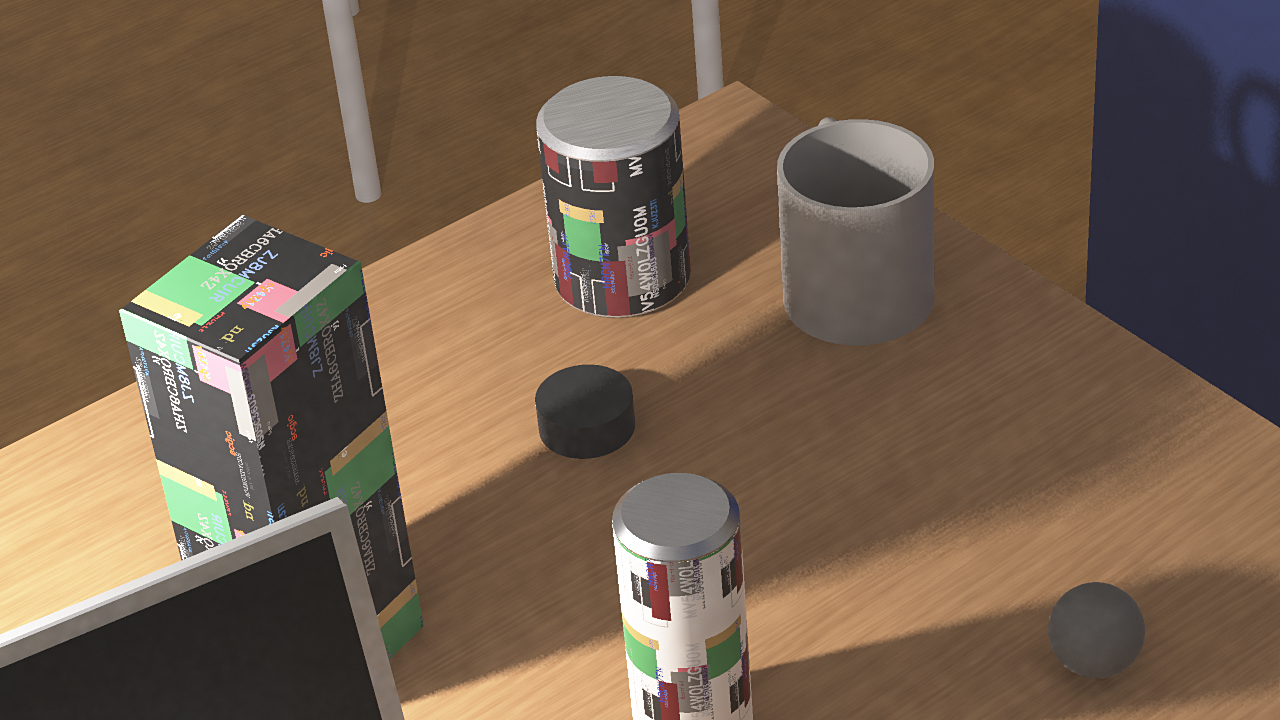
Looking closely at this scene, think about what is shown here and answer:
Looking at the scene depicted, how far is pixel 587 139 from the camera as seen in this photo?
1.365m

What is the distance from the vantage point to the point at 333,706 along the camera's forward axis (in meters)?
1.051

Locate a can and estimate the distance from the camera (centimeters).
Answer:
[614, 196], 137.1 centimeters

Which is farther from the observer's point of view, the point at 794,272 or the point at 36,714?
the point at 794,272

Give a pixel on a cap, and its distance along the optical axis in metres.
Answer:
[585, 411], 1.339 metres

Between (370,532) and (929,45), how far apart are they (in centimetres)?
196.4

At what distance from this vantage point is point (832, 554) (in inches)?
50.30

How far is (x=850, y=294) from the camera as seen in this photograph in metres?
1.375

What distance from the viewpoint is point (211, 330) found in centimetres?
109.2

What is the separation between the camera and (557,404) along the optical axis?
134.4cm

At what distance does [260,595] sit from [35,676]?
0.291 ft

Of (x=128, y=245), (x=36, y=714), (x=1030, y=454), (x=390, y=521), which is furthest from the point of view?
(x=128, y=245)

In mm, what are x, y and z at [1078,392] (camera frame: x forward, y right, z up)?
(1355, 221, -16)

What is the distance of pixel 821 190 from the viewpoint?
4.667ft

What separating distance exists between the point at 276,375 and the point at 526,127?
75.08 inches

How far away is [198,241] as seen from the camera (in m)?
2.866

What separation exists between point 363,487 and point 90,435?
0.262 meters

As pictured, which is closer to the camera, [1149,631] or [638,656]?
[638,656]

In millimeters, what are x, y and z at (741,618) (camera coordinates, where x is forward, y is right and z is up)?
(1139, 43, -110)
